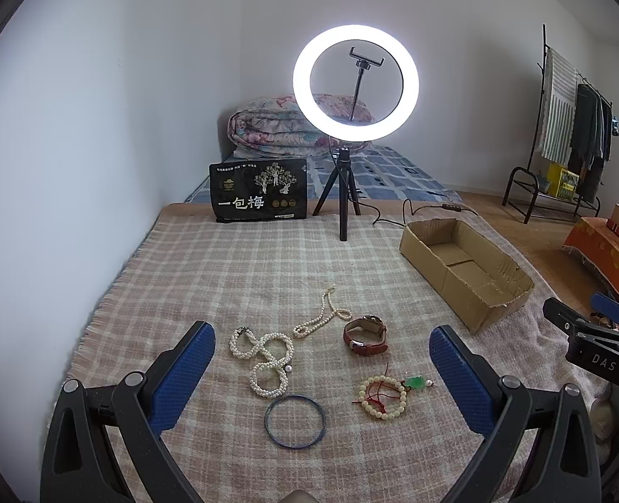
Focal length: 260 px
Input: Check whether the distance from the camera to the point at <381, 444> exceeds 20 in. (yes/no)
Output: no
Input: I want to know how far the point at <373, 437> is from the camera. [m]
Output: 0.228 m
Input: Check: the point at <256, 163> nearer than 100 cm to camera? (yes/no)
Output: yes
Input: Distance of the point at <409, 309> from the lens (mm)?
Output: 392 mm
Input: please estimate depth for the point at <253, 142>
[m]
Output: 1.169 m
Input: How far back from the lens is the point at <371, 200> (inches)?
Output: 29.5 in
